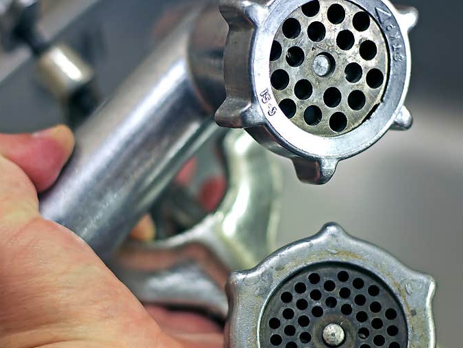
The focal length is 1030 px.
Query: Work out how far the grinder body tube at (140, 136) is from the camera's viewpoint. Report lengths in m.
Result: About 0.352m.
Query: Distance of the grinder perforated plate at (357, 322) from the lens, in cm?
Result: Depth: 31.1cm.
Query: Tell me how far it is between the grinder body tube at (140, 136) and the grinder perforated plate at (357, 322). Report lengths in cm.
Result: 10.0cm or so.
